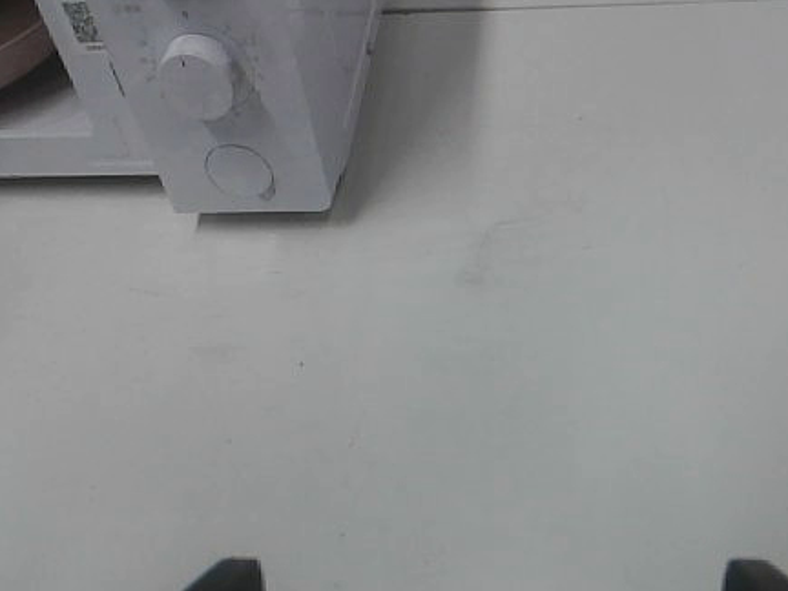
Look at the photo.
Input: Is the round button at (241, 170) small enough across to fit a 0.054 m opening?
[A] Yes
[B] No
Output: [A] Yes
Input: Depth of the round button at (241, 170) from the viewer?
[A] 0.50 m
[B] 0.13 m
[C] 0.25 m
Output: [A] 0.50 m
